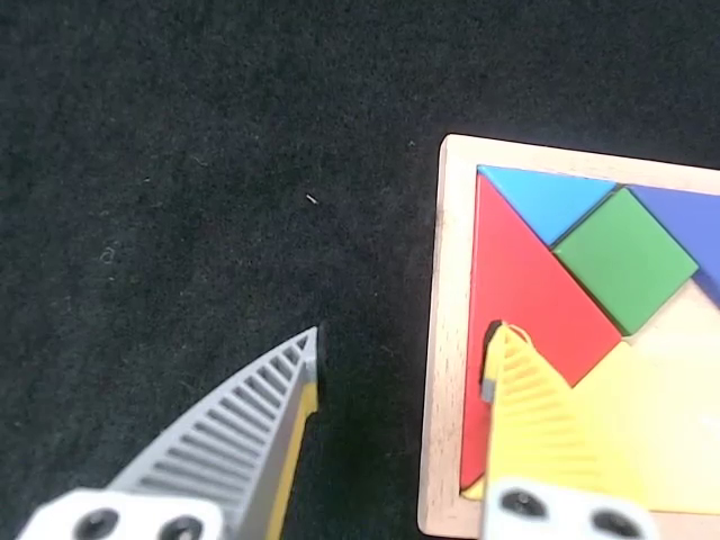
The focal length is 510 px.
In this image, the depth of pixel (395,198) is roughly 17 cm.
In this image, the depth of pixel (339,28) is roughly 18 cm.
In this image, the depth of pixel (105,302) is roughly 15 cm.
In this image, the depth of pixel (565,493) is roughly 7 cm.
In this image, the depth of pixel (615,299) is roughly 16 cm.
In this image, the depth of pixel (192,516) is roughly 7 cm.
